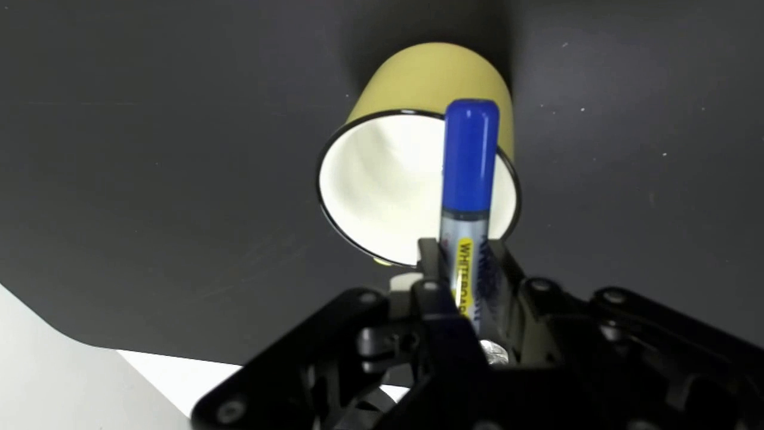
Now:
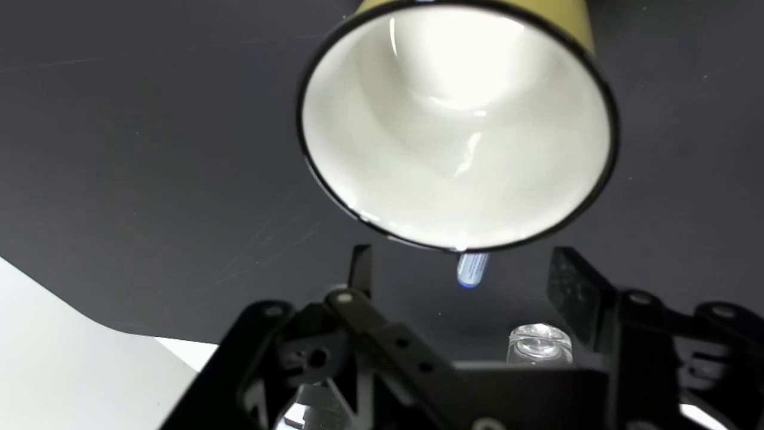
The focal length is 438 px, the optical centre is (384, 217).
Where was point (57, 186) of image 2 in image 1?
[66, 203]
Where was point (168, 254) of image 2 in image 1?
[160, 270]
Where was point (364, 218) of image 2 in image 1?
[359, 243]
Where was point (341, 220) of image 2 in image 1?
[329, 243]
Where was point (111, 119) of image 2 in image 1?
[136, 151]
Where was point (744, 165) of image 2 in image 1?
[626, 218]
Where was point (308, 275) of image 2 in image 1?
[289, 293]
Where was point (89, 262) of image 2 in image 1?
[77, 275]
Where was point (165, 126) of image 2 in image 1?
[184, 160]
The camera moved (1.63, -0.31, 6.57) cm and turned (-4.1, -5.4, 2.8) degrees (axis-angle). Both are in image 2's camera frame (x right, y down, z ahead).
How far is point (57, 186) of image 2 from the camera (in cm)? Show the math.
In image 1: (66, 203)
Lens distortion: small
With the camera's turn undone = (66, 203) rotated by (4.1, 5.4, -2.8) degrees = (123, 187)
Shift in x = 123 − 57 = 66 px
Pixels from centre = 123 − 384 = -261 px
Depth = (focal length × move right − pixels from centre × move ahead) ÷ shift = (438 × 1.63 − (-261) × 6.57) ÷ 66 = (713.94 − (-1714.77)) ÷ 66 = 2428.71 ÷ 66 = 36.8 cm
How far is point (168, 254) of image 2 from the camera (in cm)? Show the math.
In image 1: (160, 270)
Lens distortion: small
With the camera's turn undone = (160, 270) rotated by (4.1, 5.4, -2.8) degrees = (213, 246)
Shift in x = 213 − 168 = 45 px
Pixels from centre = 213 − 384 = -171 px
Depth = (focal length × move right − pixels from centre × move ahead) ÷ shift = (438 × 1.63 − (-171) × 6.57) ÷ 45 = (713.94 − (-1123.47)) ÷ 45 = 1837.41 ÷ 45 = 40.8 cm
